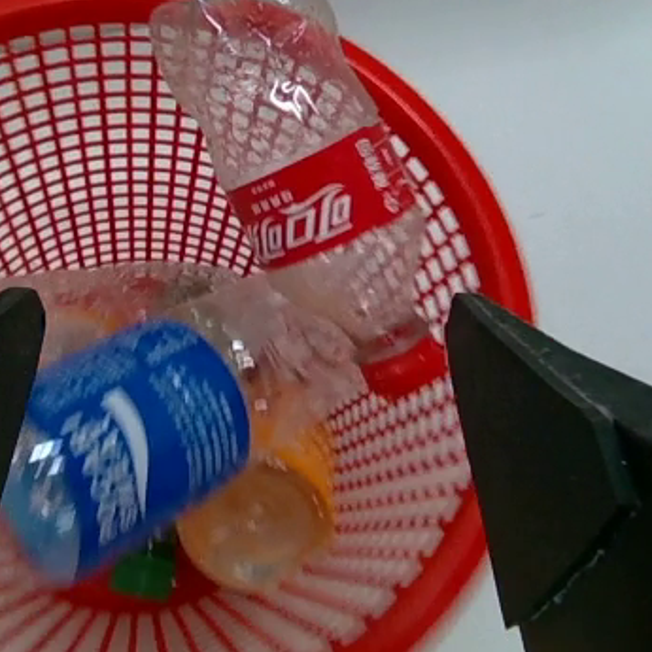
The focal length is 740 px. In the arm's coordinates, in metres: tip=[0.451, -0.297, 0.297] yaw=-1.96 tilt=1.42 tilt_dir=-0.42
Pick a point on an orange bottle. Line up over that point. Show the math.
Orange bottle: at (263, 511)
Going straight down, the gripper lands at: (192, 444)
Gap right in the image ≈ 0.035 m
Gap up in the image ≈ -0.009 m
Image right, in the arm's axes = (cos(yaw), sin(yaw)) = (cos(-1.96), sin(-1.96)) = (-0.379, -0.925)
Image up, in the arm's axes = (-sin(yaw), cos(yaw)) = (0.925, -0.379)
Move = gap right × image right + gap up × image up = 0.035 × (-0.379, -0.925) + (-0.009) × (0.925, -0.379) = (-0.022, -0.029) m
Goal = tip + move = (0.451, -0.297) + (-0.022, -0.029) = (0.429, -0.326) m
Distance to move = √((-0.022)² + (-0.029)²) = 0.036 m
Lined up before moving (within 0.02 m)? 0.036 ≥ 0.02, so no
